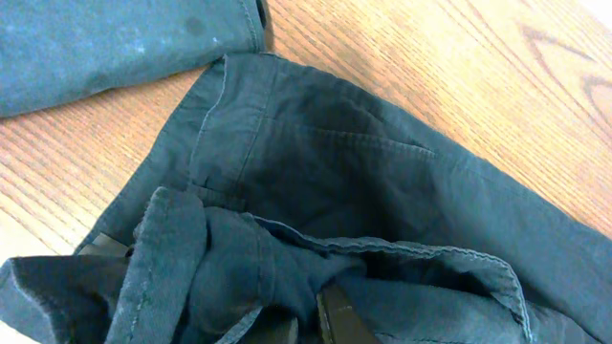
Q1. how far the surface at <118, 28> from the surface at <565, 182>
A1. About 420 mm

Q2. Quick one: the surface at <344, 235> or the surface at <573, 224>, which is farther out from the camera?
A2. The surface at <573, 224>

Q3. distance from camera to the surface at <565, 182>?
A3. About 324 mm

